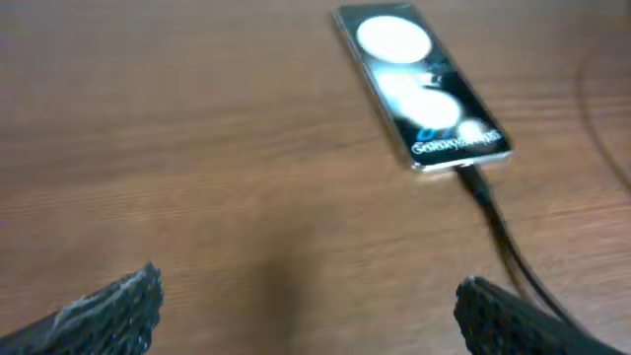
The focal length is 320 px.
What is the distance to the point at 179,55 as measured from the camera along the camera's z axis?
225 millimetres

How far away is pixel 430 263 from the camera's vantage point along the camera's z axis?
0.515 feet

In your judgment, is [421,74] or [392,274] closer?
[392,274]

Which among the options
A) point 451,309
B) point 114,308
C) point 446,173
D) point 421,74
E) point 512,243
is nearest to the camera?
point 114,308

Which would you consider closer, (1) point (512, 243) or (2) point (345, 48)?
(1) point (512, 243)

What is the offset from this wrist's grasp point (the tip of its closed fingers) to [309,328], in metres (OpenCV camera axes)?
(-0.002, 0.030, 0.040)

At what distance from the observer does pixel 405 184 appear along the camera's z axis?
0.181m

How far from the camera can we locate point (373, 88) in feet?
0.725

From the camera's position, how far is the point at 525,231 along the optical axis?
0.565ft

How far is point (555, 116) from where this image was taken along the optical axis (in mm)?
226

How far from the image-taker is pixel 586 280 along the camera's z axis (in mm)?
160

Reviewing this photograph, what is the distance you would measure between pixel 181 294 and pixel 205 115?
0.349 ft

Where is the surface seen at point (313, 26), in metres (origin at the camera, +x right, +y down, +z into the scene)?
(-0.002, -0.124, 0.259)

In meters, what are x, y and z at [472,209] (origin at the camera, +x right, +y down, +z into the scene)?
(0.087, 0.017, 0.176)

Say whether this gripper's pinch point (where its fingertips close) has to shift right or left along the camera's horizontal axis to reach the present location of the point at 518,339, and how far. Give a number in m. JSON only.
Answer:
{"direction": "right", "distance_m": 0.048}

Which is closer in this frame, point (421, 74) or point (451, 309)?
point (451, 309)

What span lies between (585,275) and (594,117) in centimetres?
13.3

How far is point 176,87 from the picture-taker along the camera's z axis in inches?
8.19

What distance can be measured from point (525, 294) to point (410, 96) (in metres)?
0.134

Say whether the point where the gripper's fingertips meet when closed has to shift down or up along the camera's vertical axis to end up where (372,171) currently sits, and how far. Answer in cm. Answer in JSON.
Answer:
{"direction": "up", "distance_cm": 3.8}

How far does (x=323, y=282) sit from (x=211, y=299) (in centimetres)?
5.0

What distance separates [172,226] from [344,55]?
0.561 feet

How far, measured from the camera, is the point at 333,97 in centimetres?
21.6

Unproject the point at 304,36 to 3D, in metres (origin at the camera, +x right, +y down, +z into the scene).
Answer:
(-0.009, -0.111, 0.250)

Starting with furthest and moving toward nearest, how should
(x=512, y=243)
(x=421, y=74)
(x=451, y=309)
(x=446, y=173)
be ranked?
(x=421, y=74) → (x=446, y=173) → (x=512, y=243) → (x=451, y=309)

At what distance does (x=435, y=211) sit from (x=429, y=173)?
2.5cm

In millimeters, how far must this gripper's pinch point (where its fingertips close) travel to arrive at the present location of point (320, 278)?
54
